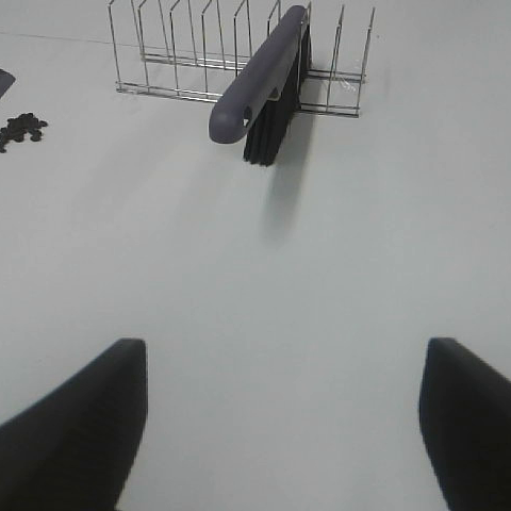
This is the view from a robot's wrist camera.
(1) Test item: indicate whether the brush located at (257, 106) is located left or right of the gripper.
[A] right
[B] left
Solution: B
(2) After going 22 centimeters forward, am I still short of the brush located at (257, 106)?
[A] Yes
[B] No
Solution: A
